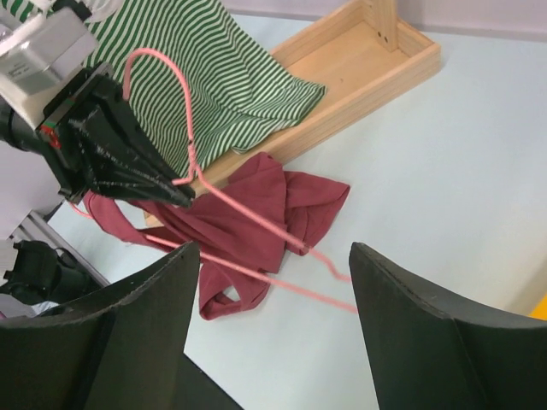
point column 162, row 370 camera range:
10.0 cm.
Euclidean distance point column 381, row 32 to point column 115, row 153:
55.2 cm.
point column 311, row 187 or point column 33, row 53 farther away:
Point column 311, row 187.
point column 381, row 32-point column 143, row 377 closer to camera:
Point column 143, row 377.
viewer distance to point column 102, row 365:
6.7 cm.
camera depth of point column 115, row 153:
25.7 cm.
